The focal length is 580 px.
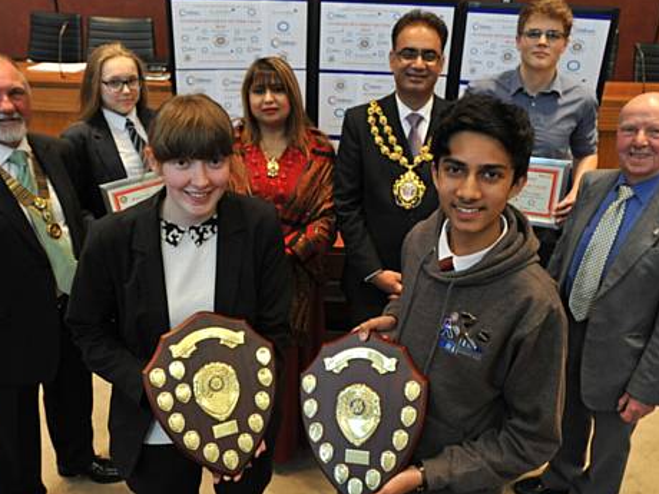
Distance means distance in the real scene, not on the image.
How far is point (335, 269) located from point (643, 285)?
172 centimetres

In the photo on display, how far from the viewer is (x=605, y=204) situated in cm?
187

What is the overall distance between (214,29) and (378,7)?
85 cm

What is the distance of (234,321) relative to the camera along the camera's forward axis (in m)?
1.36

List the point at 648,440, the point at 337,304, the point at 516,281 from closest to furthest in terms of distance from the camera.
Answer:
the point at 516,281 → the point at 648,440 → the point at 337,304

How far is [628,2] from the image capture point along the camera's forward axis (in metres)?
5.50

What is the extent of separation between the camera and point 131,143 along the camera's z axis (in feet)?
7.06

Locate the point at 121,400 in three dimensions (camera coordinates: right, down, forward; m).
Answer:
(-0.52, 0.38, 1.46)

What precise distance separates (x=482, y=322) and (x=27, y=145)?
1.47 metres

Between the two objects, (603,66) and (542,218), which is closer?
(542,218)

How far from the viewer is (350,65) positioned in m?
3.06

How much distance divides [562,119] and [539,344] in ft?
4.21

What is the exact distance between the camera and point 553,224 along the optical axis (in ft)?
7.07

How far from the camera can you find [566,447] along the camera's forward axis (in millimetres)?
2246

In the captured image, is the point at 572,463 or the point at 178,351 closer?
the point at 178,351

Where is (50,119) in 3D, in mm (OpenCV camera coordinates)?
(-1787, -817, 3698)

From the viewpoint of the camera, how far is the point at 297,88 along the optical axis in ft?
6.74

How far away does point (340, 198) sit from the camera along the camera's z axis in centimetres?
210

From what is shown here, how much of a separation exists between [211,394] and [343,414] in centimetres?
30

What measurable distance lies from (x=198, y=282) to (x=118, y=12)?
5.34m

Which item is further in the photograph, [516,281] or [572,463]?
[572,463]

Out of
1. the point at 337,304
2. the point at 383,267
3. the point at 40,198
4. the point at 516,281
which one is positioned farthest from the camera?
the point at 337,304

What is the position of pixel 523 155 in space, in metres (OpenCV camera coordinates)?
(0.37, -0.18, 1.13)
